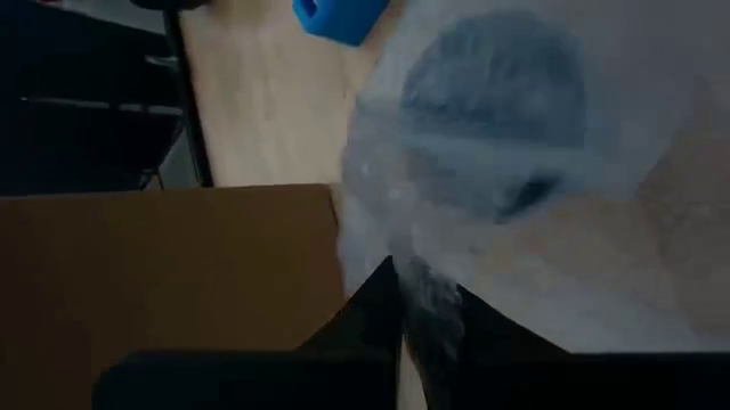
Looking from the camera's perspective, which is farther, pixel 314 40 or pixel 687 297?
pixel 314 40

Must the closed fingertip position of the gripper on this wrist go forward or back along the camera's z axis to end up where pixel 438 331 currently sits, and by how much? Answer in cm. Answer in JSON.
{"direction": "back", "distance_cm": 3.8}

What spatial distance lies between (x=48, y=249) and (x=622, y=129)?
33.3 centimetres

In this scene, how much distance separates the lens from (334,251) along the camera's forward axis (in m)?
0.36

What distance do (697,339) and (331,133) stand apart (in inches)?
12.22

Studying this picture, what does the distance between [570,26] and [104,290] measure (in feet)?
1.05

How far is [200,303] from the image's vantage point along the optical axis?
10.10 inches

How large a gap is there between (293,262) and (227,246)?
0.06 m

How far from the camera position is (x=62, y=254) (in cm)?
21.8

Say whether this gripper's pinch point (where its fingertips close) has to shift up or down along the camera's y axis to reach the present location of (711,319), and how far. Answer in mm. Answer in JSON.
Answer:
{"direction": "down", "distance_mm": 35}

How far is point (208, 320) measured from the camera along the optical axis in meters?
0.26

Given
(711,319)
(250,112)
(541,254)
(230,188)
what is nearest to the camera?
(711,319)

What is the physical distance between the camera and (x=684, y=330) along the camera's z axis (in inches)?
7.28

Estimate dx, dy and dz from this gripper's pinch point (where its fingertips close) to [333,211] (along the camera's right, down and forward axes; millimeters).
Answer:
(-45, -16, 267)

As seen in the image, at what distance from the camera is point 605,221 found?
207 mm

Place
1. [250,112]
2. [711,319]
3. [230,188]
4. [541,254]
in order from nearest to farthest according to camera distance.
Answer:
[711,319], [541,254], [230,188], [250,112]

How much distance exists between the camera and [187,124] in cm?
60.7

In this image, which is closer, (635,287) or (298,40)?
(635,287)

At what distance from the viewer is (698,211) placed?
7.01 inches

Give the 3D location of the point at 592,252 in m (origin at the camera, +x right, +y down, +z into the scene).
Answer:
(0.130, 0.025, 0.212)

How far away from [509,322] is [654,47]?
0.20m

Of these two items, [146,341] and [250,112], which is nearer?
[146,341]

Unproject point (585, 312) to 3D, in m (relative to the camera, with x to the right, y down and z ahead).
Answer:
(0.129, 0.062, 0.217)

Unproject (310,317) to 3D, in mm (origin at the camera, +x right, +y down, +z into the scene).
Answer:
(-50, 94, 319)

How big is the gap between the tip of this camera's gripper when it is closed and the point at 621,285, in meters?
0.16

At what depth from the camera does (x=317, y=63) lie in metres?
0.38

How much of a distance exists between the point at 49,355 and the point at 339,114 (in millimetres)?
278
